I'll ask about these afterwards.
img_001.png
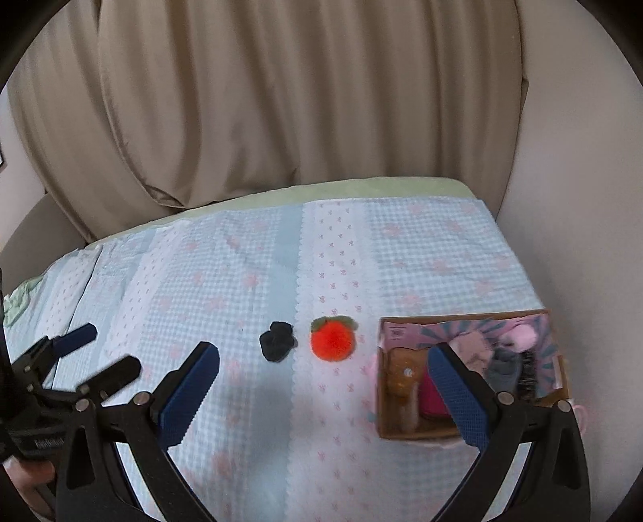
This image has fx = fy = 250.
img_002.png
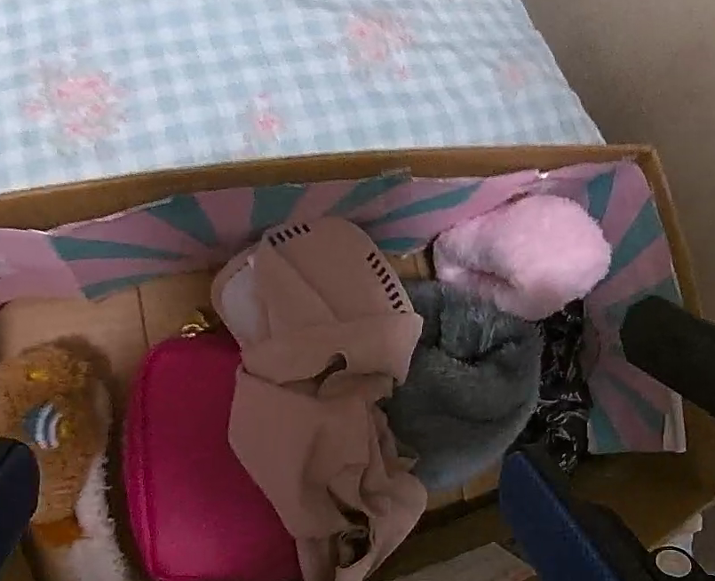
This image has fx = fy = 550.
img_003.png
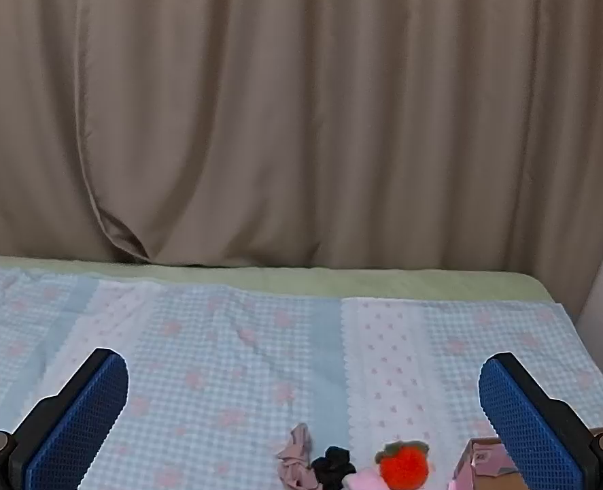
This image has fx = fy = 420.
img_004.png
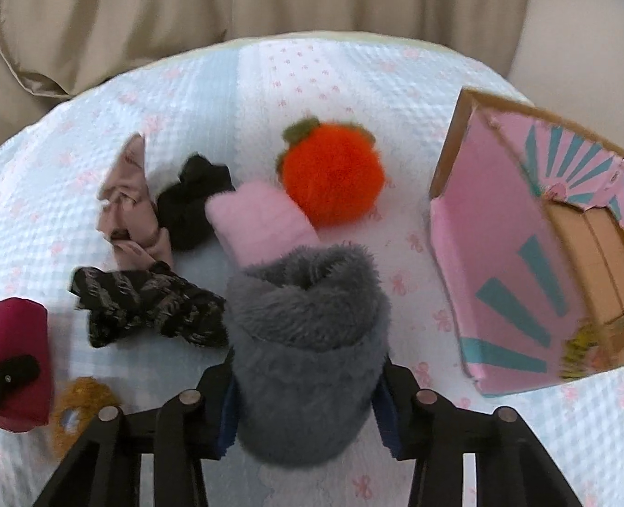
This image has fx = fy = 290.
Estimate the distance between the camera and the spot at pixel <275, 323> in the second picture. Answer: 18.2 cm
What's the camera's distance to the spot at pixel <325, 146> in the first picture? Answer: 70.5 cm
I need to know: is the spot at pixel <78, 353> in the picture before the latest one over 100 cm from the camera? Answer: Nope
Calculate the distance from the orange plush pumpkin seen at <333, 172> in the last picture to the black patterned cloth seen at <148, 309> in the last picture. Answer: 13.5 cm
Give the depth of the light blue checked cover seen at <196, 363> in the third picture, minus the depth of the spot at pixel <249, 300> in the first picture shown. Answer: 23.9 cm
